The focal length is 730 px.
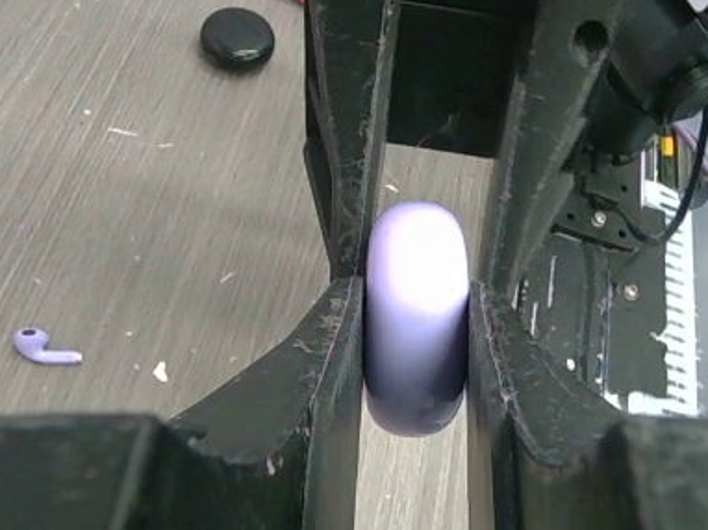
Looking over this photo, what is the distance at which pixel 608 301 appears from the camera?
1.558 feet

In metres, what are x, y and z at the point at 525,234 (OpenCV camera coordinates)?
(0.039, -0.007, 0.161)

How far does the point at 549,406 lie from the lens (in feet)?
0.27

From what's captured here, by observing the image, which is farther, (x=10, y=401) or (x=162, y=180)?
(x=162, y=180)

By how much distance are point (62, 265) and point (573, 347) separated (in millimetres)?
306

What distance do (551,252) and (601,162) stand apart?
0.282 feet

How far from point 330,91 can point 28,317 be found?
289 mm

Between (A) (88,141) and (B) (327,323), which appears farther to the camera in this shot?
(A) (88,141)

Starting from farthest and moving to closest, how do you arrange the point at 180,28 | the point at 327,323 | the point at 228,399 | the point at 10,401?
the point at 180,28
the point at 10,401
the point at 327,323
the point at 228,399

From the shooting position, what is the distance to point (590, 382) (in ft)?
1.47

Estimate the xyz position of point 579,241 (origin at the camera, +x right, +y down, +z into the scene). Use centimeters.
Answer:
(15.6, -1.6, 49.3)

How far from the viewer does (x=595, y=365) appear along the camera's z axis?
455mm

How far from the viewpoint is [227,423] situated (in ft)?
0.26

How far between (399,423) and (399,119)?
10.0cm

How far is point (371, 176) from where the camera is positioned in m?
0.16

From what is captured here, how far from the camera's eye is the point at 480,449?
10.6 centimetres

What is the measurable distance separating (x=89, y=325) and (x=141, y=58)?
0.18 metres

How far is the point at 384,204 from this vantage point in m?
0.47

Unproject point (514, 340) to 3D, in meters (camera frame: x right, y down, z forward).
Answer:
(0.024, 0.011, 0.108)

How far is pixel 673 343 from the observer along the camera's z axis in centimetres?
47.3

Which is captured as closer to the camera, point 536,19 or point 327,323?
point 327,323

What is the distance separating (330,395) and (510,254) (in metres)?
0.08

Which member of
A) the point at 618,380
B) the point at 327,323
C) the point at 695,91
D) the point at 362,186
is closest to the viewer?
the point at 327,323
